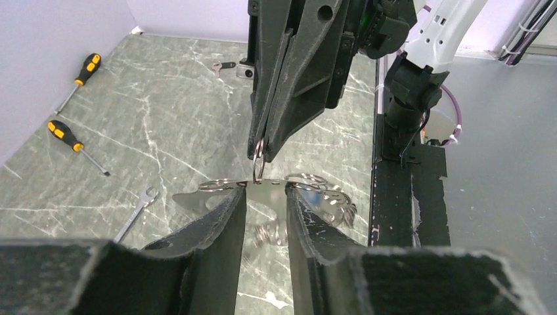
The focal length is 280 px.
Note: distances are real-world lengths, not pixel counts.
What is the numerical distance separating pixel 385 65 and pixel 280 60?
611 millimetres

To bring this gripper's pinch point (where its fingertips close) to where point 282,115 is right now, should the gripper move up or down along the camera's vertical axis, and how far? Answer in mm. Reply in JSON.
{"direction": "up", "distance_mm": 39}

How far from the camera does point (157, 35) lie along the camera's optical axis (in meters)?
0.803

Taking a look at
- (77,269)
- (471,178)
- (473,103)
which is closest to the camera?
(77,269)

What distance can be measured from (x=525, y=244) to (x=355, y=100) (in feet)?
1.249

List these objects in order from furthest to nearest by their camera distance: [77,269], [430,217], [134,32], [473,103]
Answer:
[134,32] > [473,103] > [430,217] > [77,269]

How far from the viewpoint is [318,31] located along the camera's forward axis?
14.5 centimetres

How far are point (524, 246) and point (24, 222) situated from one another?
0.801 m

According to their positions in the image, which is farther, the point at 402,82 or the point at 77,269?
the point at 402,82

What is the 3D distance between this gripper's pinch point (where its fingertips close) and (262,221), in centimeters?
32.4

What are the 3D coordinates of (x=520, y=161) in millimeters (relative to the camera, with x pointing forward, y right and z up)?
(502, 435, -4)

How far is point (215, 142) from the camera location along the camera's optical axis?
22.22 inches

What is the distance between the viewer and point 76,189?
1.683 feet

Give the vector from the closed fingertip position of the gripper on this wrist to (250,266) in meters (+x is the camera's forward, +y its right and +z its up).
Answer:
(0.272, -0.034, -0.141)

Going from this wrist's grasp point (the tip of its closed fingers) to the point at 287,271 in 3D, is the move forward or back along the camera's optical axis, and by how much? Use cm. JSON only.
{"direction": "forward", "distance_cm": 26.5}

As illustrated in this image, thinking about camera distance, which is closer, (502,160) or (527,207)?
(527,207)

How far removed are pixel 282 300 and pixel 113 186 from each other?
0.359 meters

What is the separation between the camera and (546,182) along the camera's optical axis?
0.476 m

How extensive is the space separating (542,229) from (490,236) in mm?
83

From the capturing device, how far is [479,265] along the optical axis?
3.2 cm

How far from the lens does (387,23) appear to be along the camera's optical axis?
10.45 inches

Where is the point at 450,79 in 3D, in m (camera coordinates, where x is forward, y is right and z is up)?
(0.638, 0.393, 0.183)

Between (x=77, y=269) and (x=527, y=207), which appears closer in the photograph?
(x=77, y=269)

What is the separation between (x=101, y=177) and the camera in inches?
20.71

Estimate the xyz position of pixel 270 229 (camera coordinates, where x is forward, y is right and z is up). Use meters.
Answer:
(0.453, -0.012, -0.112)

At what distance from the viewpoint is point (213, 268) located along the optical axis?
0.072 m

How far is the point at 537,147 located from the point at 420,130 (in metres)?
0.219
